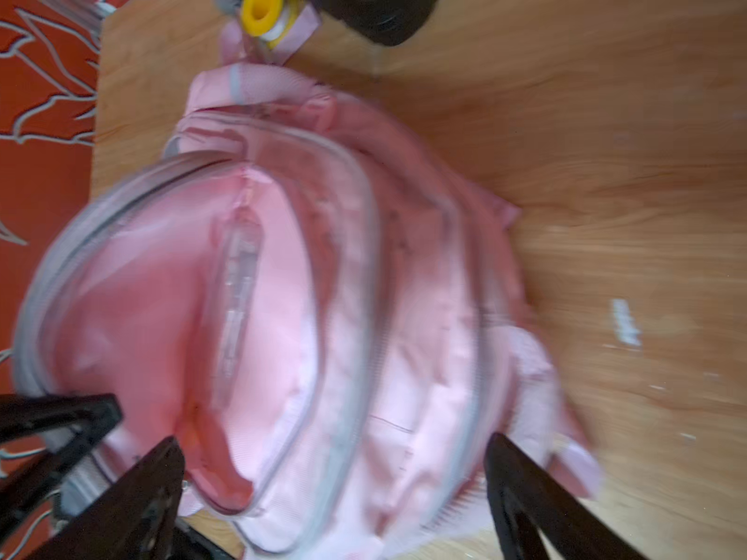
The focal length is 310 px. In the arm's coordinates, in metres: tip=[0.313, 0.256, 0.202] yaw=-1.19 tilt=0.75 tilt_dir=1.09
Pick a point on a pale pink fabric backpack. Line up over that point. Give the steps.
Pale pink fabric backpack: at (284, 290)
Going straight down, the gripper lands at: (416, 379)
Offset right in the picture ≈ -0.063 m
Offset up in the picture ≈ 0.046 m
Picture right, in the arm's axes = (cos(yaw), sin(yaw)) = (cos(-1.19), sin(-1.19)) = (0.372, -0.928)
Picture up, in the arm's axes = (-sin(yaw), cos(yaw)) = (0.928, 0.372)
Move = offset right × picture right + offset up × picture up = -0.063 × (0.372, -0.928) + 0.046 × (0.928, 0.372) = (0.019, 0.076) m
Goal = tip + move = (0.313, 0.256) + (0.019, 0.076) = (0.332, 0.332) m
Length of the move = √(0.019² + 0.076²) = 0.078 m
Already lined up (within 0.02 m)? 0.078 ≥ 0.02, so no
